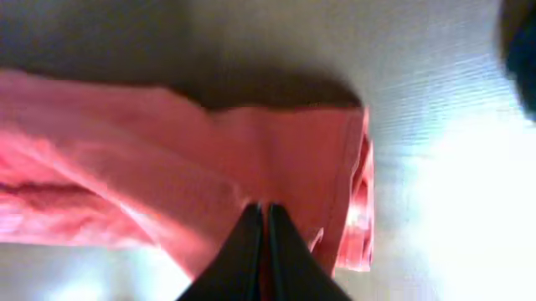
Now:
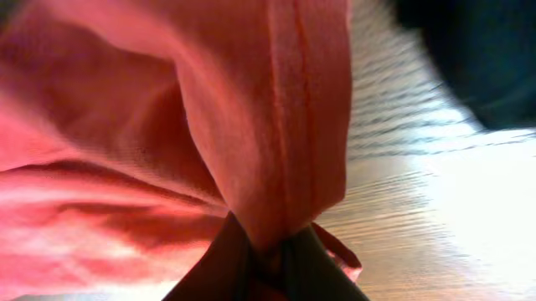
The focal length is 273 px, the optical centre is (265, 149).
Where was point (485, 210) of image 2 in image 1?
[535, 173]
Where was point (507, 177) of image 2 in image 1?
out of view
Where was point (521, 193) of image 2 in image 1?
out of view
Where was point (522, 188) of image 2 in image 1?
out of view
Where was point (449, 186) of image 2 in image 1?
[516, 156]
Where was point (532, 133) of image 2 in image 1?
out of view
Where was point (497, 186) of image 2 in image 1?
out of view
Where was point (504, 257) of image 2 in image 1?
out of view
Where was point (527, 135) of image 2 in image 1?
out of view
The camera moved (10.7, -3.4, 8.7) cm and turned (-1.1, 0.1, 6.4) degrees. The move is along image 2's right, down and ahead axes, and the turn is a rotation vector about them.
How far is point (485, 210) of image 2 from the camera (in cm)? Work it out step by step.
In image 1: (535, 173)
Lens distortion: small
Without the rotation = (535, 173) rotated by (1.1, -0.1, -6.4) degrees = (535, 138)
Shift in y = 138 - 210 = -72 px
Pixels from centre = 138 - 149 = -11 px
Depth = (focal length × move down - pixels from centre × move ahead) / shift = (273 × (-3.4) - (-11) × 8.7) / (-72) = (-928.2 - (-95.7)) / (-72) = -832.5 / (-72) = 11.6 cm
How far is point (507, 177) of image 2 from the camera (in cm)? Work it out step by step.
In image 1: out of view, so can't triangulate
Depth by eye ≈ 10.2 cm
